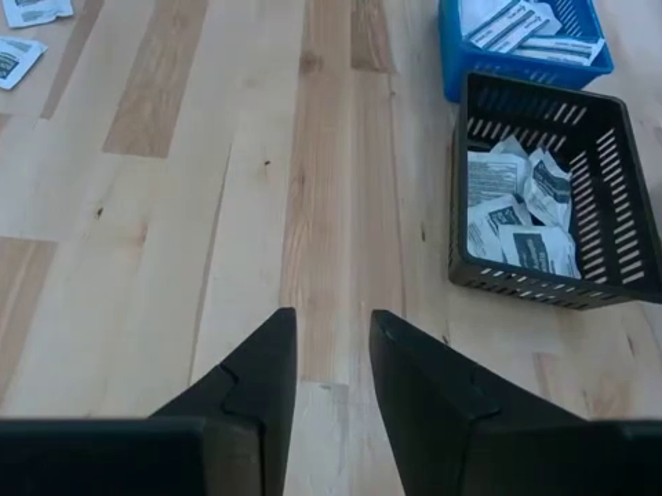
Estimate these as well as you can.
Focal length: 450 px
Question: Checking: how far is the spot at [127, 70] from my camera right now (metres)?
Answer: About 0.339 metres.

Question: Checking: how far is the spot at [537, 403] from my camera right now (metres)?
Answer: About 0.065 metres.

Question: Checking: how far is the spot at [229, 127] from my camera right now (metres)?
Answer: About 0.325 metres.

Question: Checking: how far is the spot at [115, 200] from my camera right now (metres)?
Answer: About 0.280 metres.

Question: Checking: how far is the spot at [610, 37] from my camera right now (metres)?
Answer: About 0.453 metres.

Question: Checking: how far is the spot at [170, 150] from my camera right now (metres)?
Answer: About 0.307 metres.

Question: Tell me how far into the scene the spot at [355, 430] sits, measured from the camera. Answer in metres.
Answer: About 0.234 metres.

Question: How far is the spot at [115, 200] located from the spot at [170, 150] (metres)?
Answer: About 0.053 metres.

